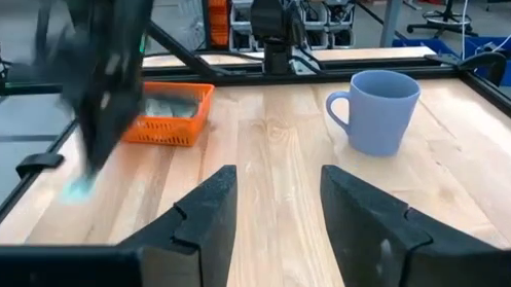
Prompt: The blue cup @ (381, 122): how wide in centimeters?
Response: About 10.4 cm.

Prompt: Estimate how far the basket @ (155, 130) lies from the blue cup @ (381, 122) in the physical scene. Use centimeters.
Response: About 31.6 cm.

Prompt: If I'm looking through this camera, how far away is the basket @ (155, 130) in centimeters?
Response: About 49.2 cm.

